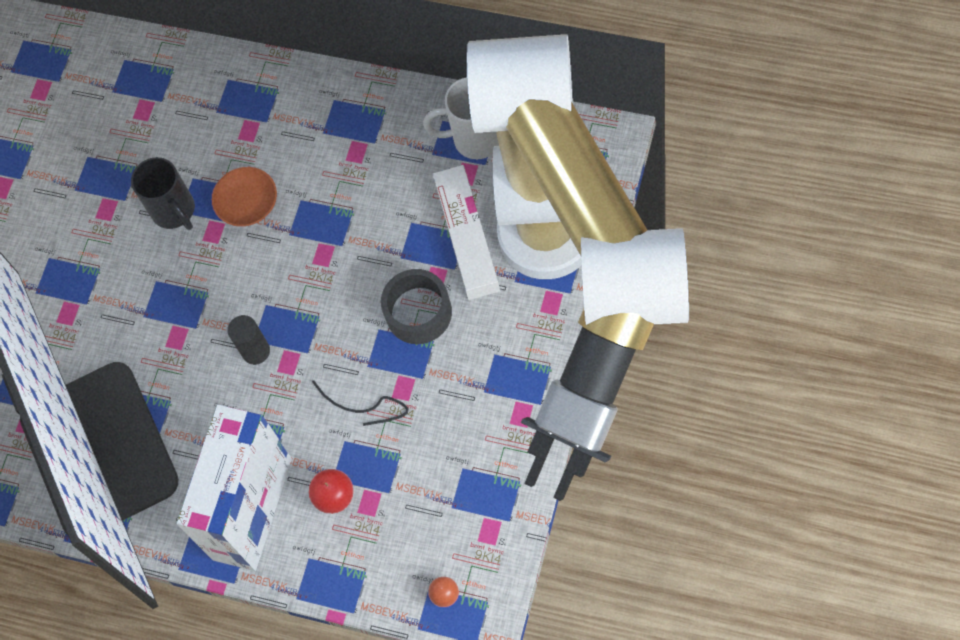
Measure the straight-line distance from the box at [466, 232] to the ball at [443, 591]. (in feet) Leave out the unit.
=> 1.7
How far into the scene is the ball at [443, 591], counting from the camera, in feet? Leave out the unit.
=> 7.4
As seen in the photo, which lies farther from the camera: the box at [466, 232] or point [661, 336]?
=> point [661, 336]
What is the distance between the camera and point [622, 179], in feet? Leave out the unit.
=> 8.2
Camera distance of the cylinder at [248, 339], in feet? Leave out the unit.
=> 7.7
Of point [958, 299] and point [276, 571], which is a longer way from the camera?
=> point [958, 299]
I need the depth offset of point [871, 475] relative to point [54, 415], please. (in feet) Leave out the unit.
=> 2.8
Say how far point [622, 179] is from the cylinder at [248, 339]. (in feet) Leave out the unit.
=> 1.9
